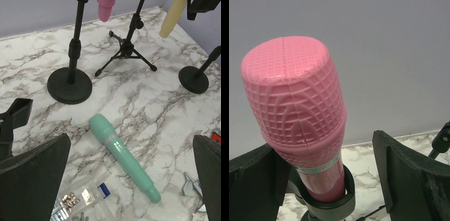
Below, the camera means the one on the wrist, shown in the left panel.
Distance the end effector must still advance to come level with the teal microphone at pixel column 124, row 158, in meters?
0.143
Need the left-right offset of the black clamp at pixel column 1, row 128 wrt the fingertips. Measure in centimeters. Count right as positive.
-14.8
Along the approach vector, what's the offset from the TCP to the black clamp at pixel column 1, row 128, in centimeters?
5.6
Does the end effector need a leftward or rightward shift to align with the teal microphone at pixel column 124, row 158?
left
